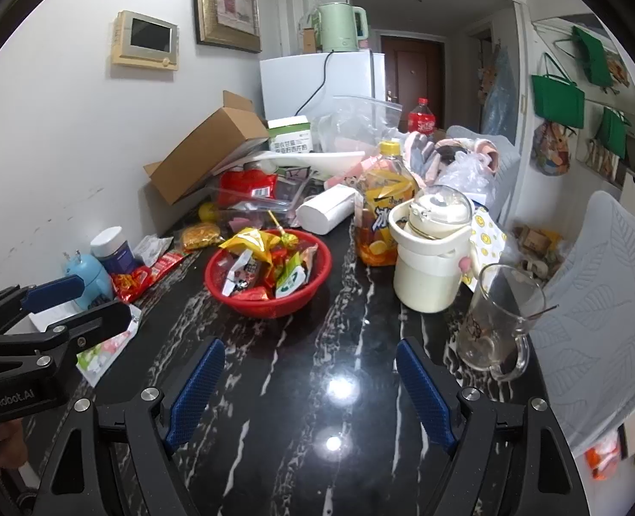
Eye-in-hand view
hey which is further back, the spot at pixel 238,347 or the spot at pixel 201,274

I'd go with the spot at pixel 201,274.

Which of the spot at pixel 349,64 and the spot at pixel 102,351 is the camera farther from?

The spot at pixel 349,64 is further.

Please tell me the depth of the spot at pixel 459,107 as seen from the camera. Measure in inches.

Roughly 104.1 in from the viewpoint.

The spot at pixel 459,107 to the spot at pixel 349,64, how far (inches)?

My estimate is 109.5 in.

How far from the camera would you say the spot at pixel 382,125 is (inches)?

The spot at pixel 382,125 sits about 23.5 in away.

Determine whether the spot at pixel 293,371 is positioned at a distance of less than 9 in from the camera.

no

